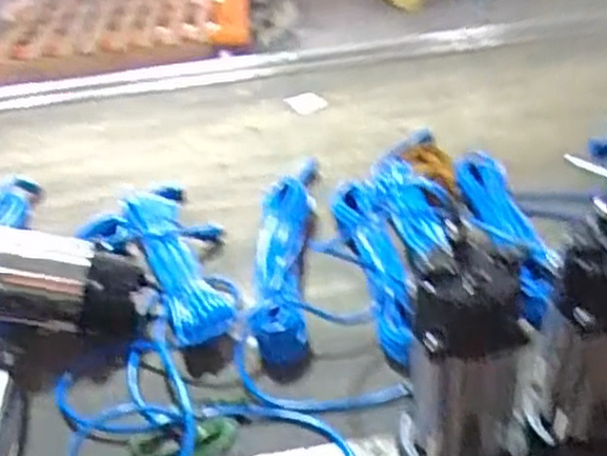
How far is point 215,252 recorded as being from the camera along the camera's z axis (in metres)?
1.11

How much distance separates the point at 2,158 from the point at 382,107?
71.7 centimetres

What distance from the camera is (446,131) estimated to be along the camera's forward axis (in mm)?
1443

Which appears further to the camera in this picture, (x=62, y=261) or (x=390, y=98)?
(x=390, y=98)

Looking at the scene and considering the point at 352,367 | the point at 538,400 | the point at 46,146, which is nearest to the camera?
the point at 538,400

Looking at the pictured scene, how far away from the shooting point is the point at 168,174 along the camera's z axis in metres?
1.32

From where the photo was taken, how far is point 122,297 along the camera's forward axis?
967 mm

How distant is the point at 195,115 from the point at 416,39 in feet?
1.71

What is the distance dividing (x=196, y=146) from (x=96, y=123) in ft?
0.85

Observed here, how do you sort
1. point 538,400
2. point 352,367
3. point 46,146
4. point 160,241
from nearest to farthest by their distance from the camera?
point 538,400 < point 352,367 < point 160,241 < point 46,146

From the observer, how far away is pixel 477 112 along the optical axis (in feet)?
4.68

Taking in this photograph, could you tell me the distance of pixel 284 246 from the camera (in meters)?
1.02

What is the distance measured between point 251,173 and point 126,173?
23.6 centimetres

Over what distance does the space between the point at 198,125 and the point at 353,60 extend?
0.40 m

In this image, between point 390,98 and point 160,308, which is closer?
point 160,308

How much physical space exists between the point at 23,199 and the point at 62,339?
0.40 meters

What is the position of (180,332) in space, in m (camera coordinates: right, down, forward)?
(-0.146, 0.125, 0.924)

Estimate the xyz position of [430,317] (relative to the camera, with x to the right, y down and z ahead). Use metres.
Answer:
(0.104, 0.074, 0.636)

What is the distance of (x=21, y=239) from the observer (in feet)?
3.11

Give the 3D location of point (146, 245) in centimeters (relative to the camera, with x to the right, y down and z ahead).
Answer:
(-21.0, 2.6, 105.5)

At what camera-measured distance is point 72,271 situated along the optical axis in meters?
0.94

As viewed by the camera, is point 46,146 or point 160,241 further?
point 46,146

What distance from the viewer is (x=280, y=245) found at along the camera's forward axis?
102.6cm
